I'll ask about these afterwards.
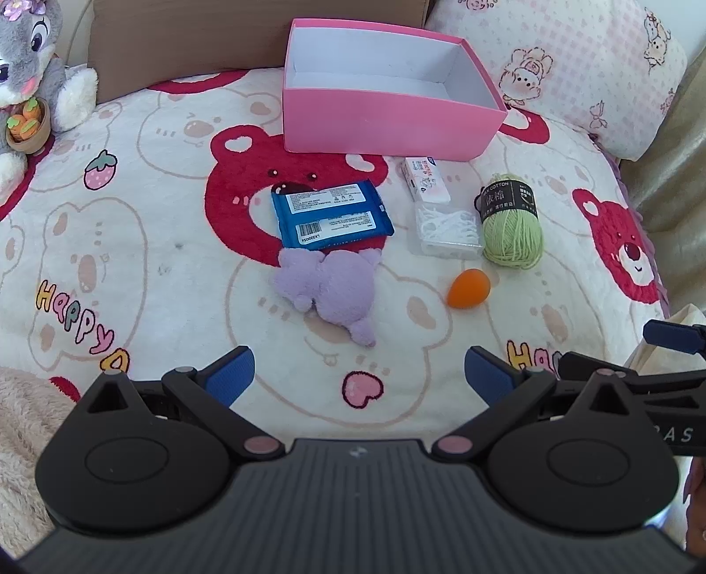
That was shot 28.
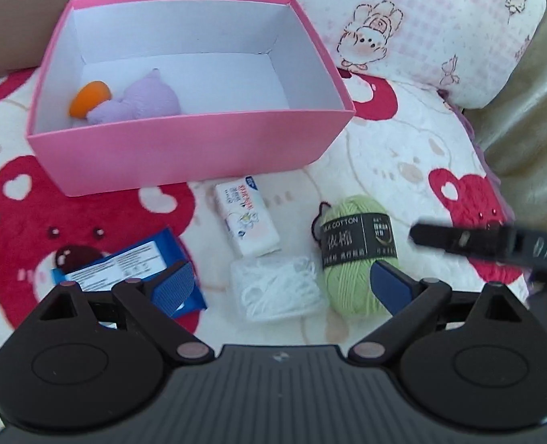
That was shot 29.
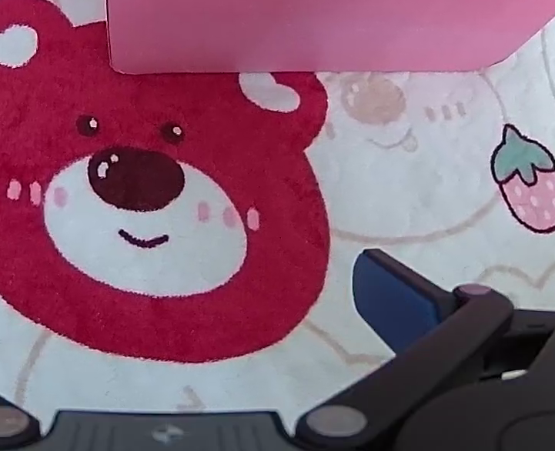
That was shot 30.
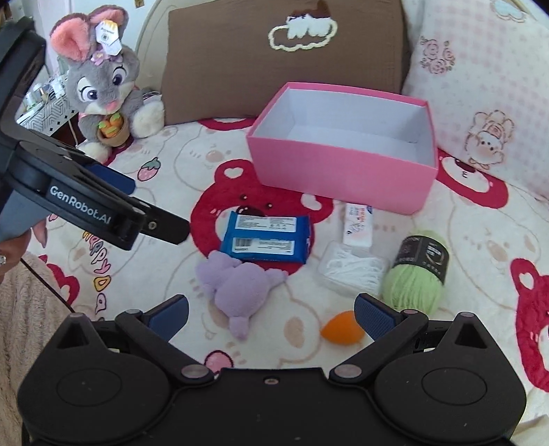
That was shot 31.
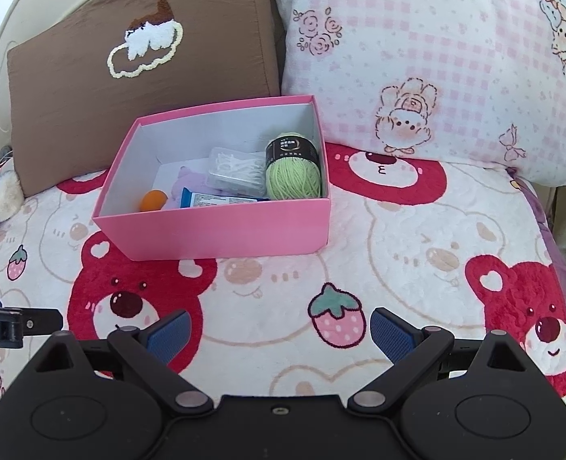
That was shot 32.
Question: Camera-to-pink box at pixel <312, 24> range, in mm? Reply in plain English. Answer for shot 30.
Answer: Maybe 307mm.

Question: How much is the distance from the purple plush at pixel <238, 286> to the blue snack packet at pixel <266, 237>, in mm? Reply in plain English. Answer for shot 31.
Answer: That's roughly 91mm.

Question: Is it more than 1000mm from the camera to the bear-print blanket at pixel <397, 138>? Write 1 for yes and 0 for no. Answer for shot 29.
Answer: 0

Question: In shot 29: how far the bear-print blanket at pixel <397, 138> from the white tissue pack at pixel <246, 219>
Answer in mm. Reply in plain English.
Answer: Close to 277mm.

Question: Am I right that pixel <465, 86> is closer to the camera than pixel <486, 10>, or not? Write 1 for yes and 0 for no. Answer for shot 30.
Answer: 0

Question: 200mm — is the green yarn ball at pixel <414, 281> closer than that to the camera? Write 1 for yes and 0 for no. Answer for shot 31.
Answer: 0

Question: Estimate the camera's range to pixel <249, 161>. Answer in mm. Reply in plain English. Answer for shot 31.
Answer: The depth is 512mm.

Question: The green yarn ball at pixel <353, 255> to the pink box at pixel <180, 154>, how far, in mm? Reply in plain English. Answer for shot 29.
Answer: About 173mm, straight-line.

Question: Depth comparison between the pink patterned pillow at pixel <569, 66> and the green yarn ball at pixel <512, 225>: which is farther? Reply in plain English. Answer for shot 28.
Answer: Looks like the pink patterned pillow.

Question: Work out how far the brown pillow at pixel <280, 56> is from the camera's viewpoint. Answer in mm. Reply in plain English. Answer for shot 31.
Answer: Estimated at 467mm.

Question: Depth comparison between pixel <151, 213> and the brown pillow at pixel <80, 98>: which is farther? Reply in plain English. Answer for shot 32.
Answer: The brown pillow at pixel <80, 98>, I'd say.

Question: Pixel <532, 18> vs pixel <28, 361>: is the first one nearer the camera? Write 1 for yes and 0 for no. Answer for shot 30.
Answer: 0

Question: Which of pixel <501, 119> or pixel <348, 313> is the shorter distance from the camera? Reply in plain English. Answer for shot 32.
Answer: Pixel <348, 313>, it seems.

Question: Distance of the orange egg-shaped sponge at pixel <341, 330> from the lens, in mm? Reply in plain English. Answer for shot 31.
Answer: It's roughly 273mm from the lens.

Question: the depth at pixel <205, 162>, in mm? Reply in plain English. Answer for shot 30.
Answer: Looks like 336mm.

